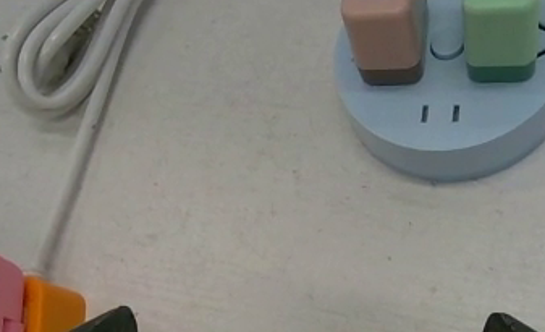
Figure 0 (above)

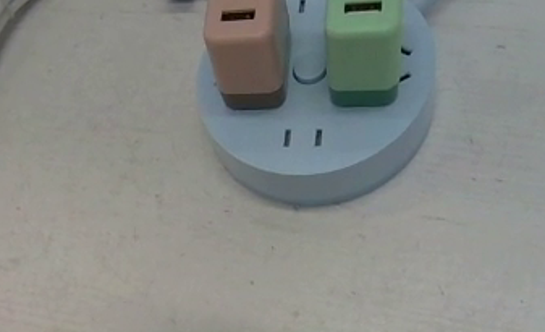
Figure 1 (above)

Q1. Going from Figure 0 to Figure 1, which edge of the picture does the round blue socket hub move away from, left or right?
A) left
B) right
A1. B)

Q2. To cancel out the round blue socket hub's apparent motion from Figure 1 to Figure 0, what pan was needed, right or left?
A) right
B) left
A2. A)

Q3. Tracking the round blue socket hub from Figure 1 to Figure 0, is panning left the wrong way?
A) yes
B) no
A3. A)

